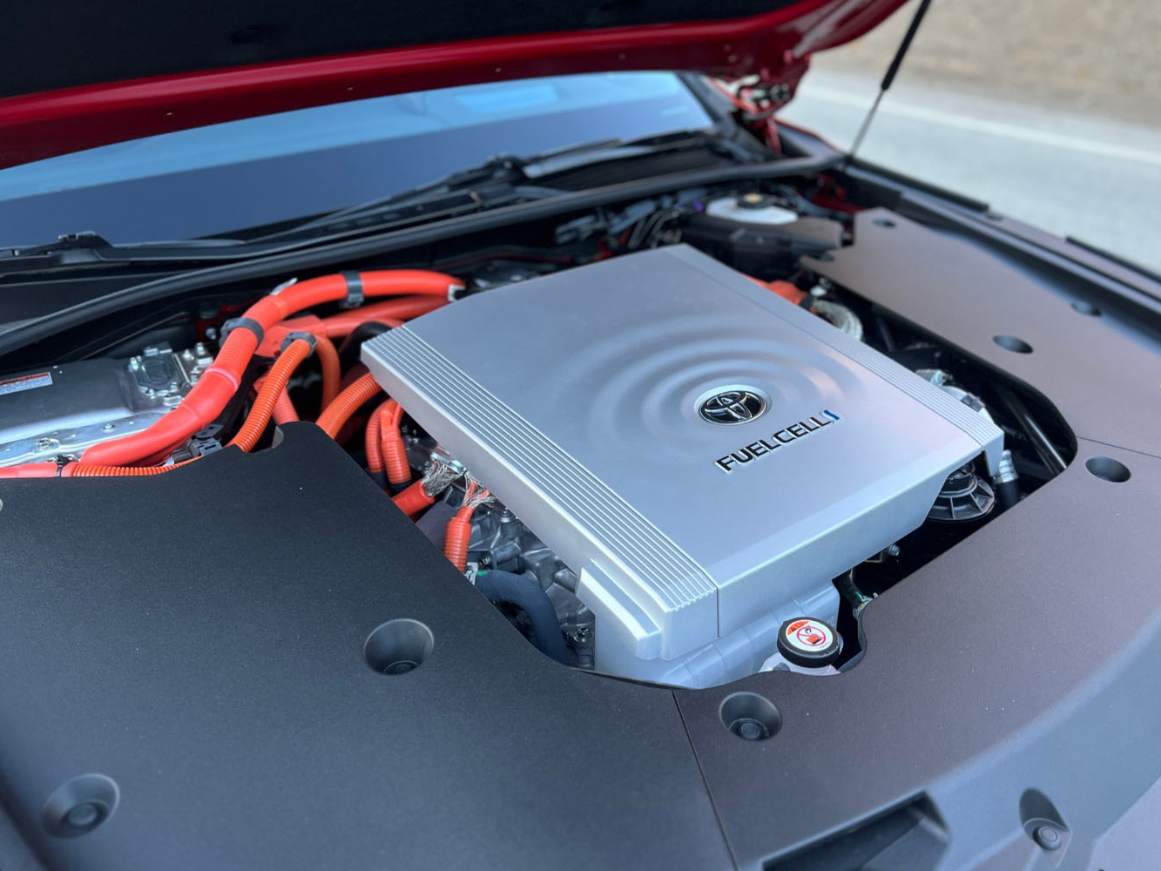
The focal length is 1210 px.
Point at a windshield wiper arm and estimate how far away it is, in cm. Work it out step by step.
Pixel: (510, 178)
Endpoints: (259, 237), (742, 146)
Apparent span = √((742 - 259)² + (237 - 146)²) = 491 px
True span ≈ 62.0 cm
Depth = focal length · true span / apparent span = 1210 · 62.0 / 491 = 152.8 cm
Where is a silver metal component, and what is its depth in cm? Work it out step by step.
Pixel: (666, 465)
Endpoints: (363, 355), (928, 507)
Apparent span = √((928 - 363)² + (507 - 355)²) = 585 px
True span ≈ 51.4 cm
Depth = focal length · true span / apparent span = 1210 · 51.4 / 585 = 106.3 cm
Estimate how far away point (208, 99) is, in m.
1.215
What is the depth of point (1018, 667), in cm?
95.5
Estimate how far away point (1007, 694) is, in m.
0.935
